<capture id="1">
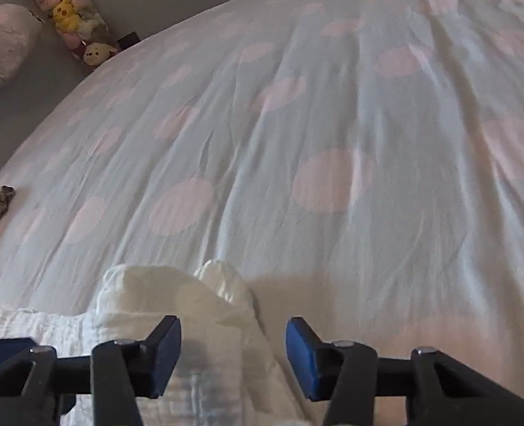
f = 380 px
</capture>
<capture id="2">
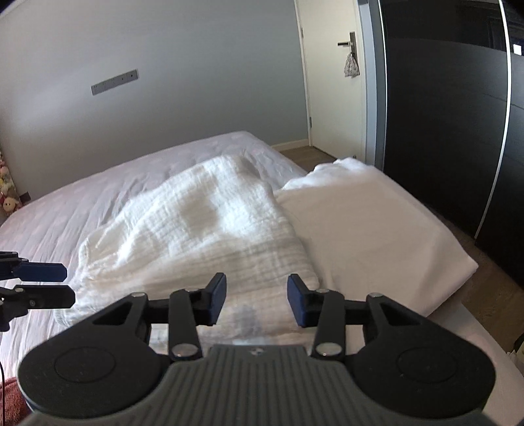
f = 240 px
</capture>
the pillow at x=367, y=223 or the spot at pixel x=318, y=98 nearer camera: The pillow at x=367, y=223.
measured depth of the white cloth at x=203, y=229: 9.6 inches.
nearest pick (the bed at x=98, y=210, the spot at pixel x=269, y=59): The bed at x=98, y=210.
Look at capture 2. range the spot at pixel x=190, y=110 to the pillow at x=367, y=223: 79.3 inches.
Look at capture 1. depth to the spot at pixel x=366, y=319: 8.4 inches.
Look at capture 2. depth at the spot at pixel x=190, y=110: 75.8 inches.
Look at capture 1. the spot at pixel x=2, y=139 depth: 61.1 inches.
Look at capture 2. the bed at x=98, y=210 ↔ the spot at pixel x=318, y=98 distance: 79.8 inches.
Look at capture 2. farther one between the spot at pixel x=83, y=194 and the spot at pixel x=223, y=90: The spot at pixel x=223, y=90.
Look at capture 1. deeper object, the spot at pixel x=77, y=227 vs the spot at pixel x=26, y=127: The spot at pixel x=26, y=127.
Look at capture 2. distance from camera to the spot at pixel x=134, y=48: 58.8 inches.
